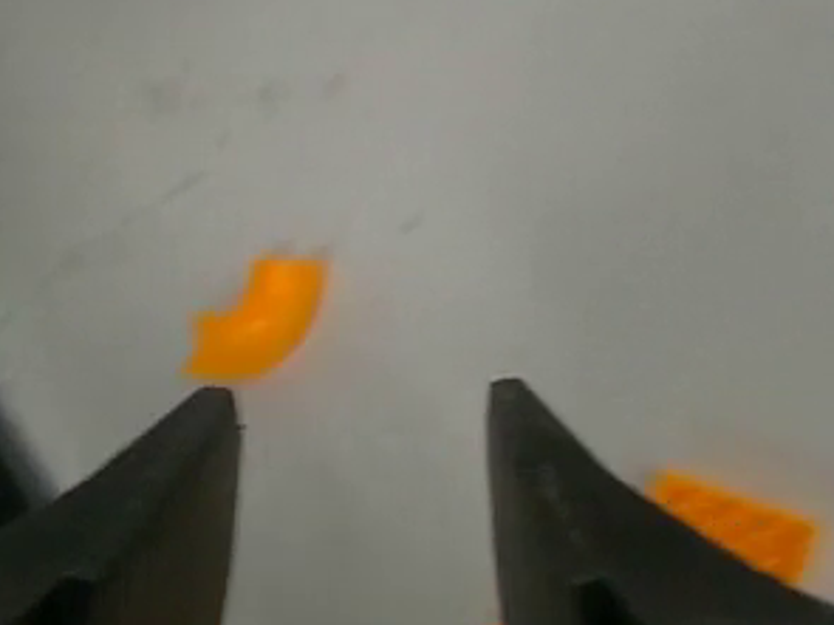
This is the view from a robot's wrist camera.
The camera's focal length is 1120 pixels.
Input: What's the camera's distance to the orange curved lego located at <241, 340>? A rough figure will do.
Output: 11 in
